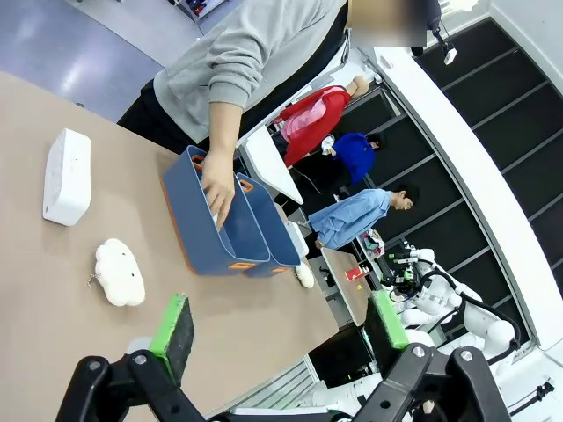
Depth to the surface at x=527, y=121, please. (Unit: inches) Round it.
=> It's roughly 118 inches from the lens.
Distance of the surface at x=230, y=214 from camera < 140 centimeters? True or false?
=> true
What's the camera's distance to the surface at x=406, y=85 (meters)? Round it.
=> That's 3.81 meters.
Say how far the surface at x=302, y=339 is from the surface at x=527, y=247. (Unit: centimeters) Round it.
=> About 338 centimeters, straight-line.
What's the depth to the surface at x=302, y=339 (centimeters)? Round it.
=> That's 85 centimeters.
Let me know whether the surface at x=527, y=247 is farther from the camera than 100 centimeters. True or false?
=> true
